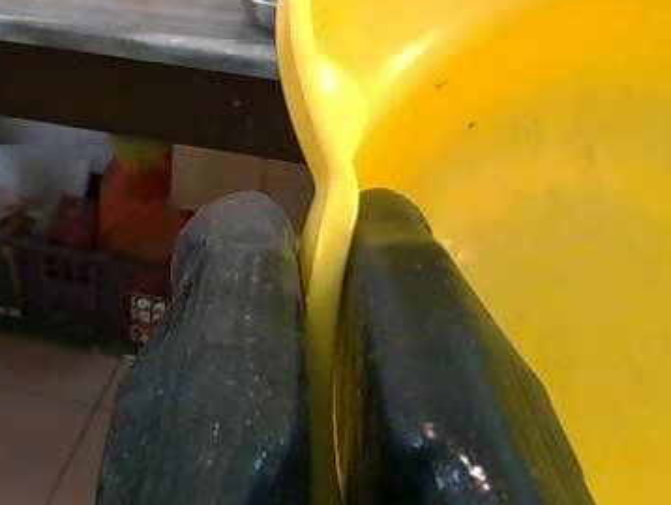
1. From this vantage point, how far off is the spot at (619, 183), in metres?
Roughly 0.134 m.
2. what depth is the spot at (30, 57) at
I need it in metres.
Roughly 0.549 m from the viewpoint.
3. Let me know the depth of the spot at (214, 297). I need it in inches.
2.7 in, roughly.
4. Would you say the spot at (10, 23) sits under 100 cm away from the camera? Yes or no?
Yes.
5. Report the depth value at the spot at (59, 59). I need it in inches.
Its depth is about 21.6 in.
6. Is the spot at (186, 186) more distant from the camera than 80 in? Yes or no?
No.
